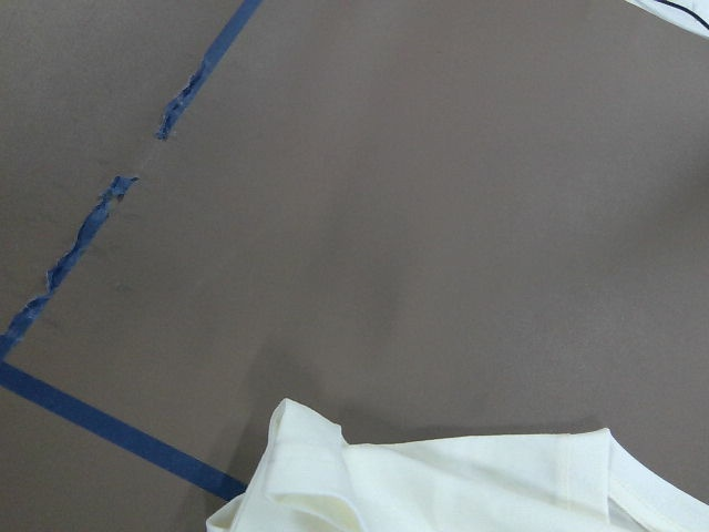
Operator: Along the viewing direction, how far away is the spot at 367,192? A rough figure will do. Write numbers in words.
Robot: two hundred ninety-seven millimetres
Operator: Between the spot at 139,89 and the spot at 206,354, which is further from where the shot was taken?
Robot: the spot at 139,89
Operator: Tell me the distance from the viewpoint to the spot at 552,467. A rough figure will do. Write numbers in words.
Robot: two hundred fifty-eight millimetres
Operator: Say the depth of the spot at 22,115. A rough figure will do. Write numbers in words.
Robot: two hundred eighty-three millimetres
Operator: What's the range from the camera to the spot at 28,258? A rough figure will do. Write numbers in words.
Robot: two hundred sixty-one millimetres
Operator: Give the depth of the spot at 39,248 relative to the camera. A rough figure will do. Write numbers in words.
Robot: two hundred sixty-three millimetres
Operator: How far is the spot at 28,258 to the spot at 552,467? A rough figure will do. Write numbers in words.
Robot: two hundred eighty-five millimetres
